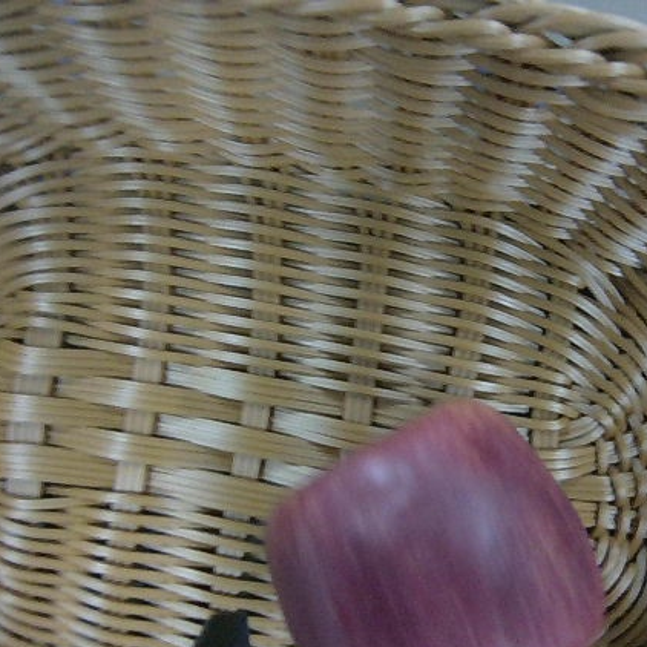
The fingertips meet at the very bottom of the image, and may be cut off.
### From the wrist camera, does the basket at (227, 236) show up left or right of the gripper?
left

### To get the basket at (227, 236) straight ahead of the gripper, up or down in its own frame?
up

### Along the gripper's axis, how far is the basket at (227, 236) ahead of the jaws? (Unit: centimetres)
6.8 cm

